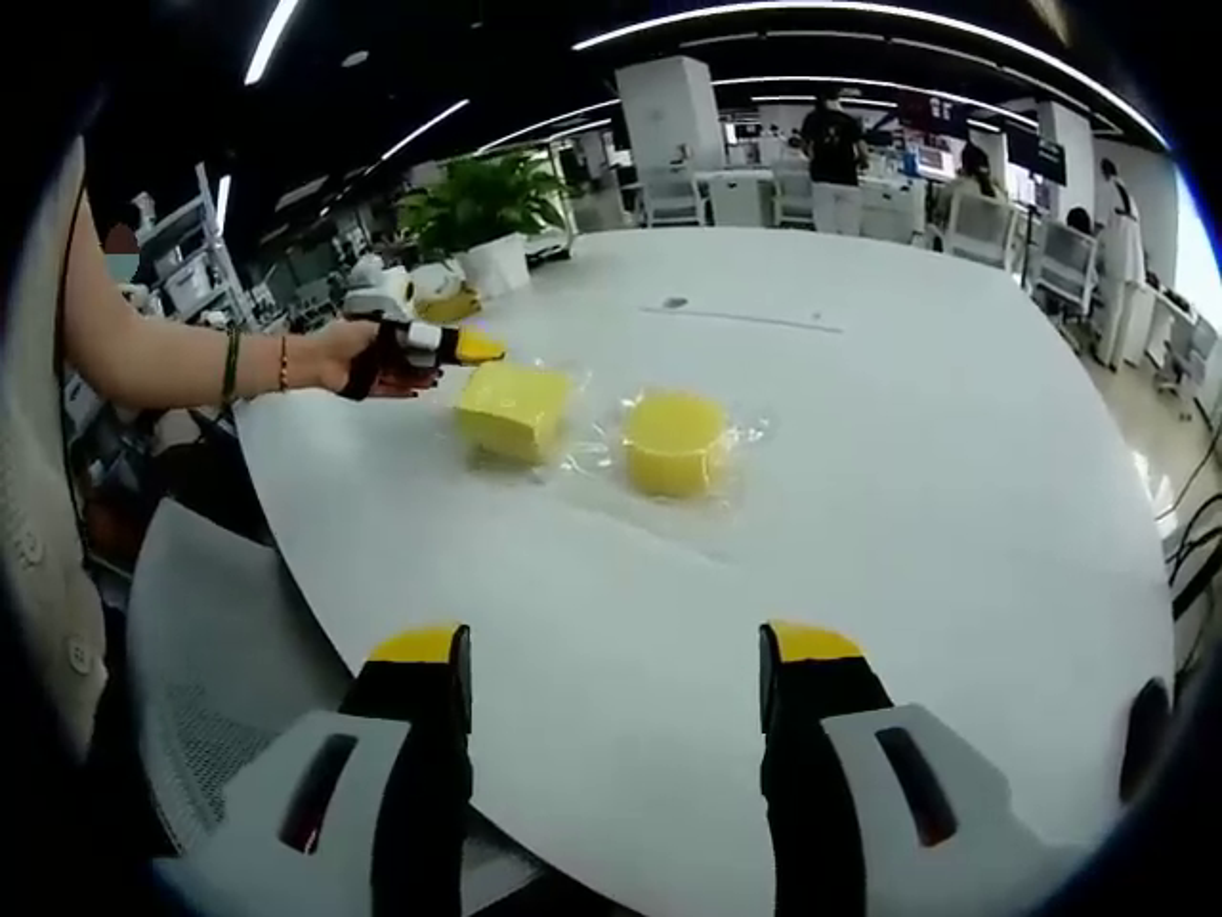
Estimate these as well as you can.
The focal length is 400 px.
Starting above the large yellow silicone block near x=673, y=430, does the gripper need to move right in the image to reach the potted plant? No.
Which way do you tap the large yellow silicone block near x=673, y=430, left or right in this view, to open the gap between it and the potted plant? Right.
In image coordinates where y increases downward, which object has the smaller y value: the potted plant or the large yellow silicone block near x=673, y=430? The potted plant.
